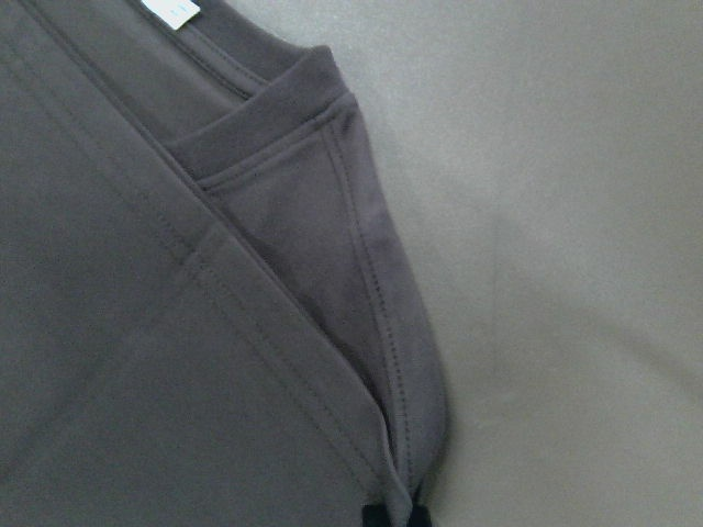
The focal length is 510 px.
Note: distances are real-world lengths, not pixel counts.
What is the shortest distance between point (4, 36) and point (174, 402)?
0.151 meters

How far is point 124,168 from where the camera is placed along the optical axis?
180 millimetres

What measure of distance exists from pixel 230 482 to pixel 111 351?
0.200 ft

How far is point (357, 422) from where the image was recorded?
0.536 ft

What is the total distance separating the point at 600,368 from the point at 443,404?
5.0 centimetres

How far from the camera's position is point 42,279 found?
0.182 meters

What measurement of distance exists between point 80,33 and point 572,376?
0.210 m

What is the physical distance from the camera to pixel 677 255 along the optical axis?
158mm

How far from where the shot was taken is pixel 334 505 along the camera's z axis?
0.536 feet

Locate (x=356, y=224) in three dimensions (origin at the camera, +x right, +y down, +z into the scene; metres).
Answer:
(0.001, -0.013, 0.170)

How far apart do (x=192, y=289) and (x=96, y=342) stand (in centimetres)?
4.0

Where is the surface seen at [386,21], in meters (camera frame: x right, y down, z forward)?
(0.011, -0.083, 0.174)

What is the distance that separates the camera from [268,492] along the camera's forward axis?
167 mm

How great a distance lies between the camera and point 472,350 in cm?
16.4

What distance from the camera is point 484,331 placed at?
0.539ft

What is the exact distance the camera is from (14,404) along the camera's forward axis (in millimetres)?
180

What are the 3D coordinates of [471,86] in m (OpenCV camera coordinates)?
(0.040, -0.059, 0.170)

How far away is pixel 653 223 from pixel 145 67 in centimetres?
18.0
